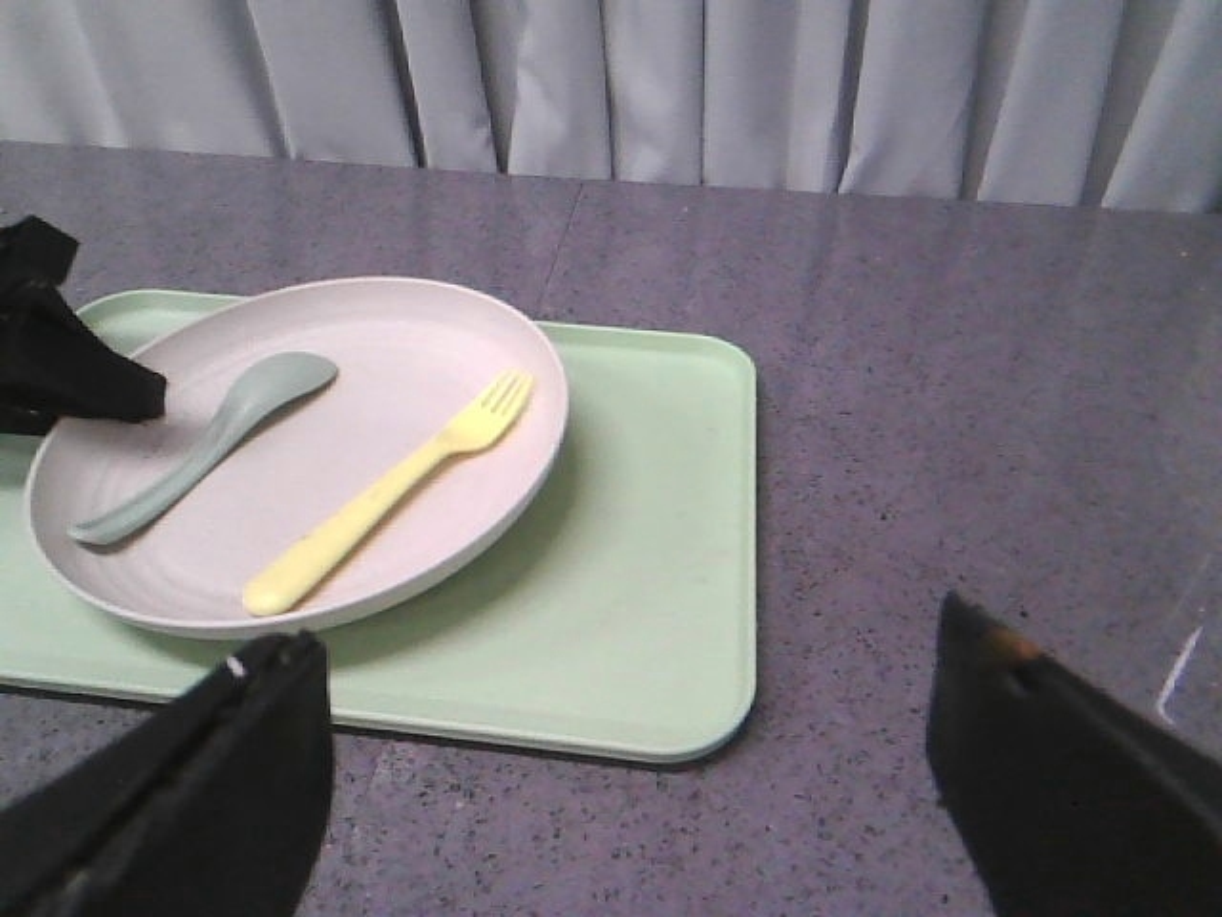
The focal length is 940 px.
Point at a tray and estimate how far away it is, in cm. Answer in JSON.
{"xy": [596, 635], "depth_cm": 36.1}
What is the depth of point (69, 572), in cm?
34.6
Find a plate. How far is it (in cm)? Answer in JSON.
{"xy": [413, 344], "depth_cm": 49.3}
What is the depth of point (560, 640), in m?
0.359
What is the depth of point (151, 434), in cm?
43.8
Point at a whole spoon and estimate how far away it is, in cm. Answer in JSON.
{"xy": [277, 381], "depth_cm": 46.6}
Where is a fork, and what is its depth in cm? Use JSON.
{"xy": [291, 577], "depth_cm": 37.6}
